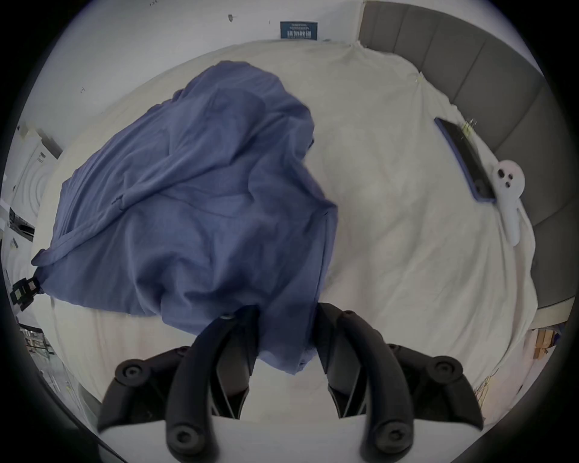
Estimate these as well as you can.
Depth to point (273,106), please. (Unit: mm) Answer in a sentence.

Point (273,106) is at a depth of 173mm.

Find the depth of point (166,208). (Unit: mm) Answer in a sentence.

The depth of point (166,208) is 140mm.

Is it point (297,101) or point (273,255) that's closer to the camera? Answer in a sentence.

Of the two, point (297,101) and point (273,255), the one nearest the camera is point (273,255).

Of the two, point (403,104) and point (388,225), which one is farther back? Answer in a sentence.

From the camera's viewpoint, the farther of point (403,104) and point (388,225) is point (403,104).

